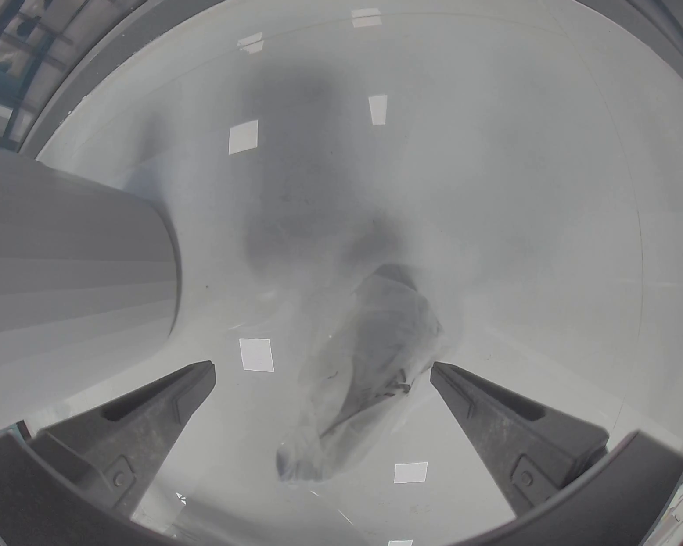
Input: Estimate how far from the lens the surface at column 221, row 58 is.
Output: Roughly 0.159 metres.
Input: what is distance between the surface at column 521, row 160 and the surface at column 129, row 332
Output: I'd say 0.320 metres.
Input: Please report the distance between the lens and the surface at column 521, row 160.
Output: That's 0.135 metres.
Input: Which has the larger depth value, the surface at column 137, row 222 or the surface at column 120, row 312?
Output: The surface at column 137, row 222, it's more distant.
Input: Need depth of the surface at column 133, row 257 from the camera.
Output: Around 0.124 metres.
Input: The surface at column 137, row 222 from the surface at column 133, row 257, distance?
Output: Around 0.033 metres.
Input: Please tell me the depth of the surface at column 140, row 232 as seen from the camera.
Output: It's 0.135 metres away.
